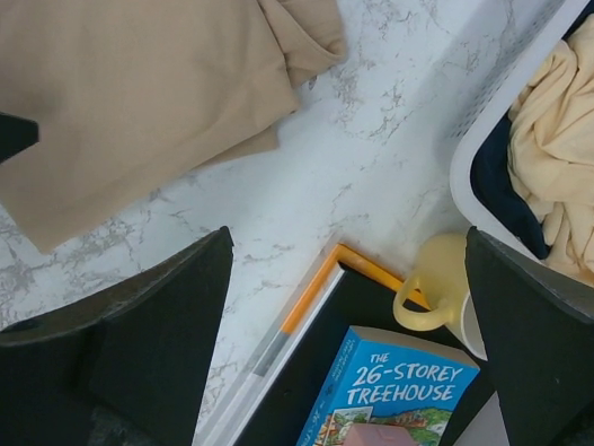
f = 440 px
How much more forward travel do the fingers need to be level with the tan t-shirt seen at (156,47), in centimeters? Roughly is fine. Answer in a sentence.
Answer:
In the pointing direction, the distance still to close between the jaws and the tan t-shirt seen at (156,47) is 18 cm.
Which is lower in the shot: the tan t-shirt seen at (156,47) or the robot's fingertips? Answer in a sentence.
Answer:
The robot's fingertips are lower in the shot.
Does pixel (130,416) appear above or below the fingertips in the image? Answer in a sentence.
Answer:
Pixel (130,416) appears below the fingertips in the image.
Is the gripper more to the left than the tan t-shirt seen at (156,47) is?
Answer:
no
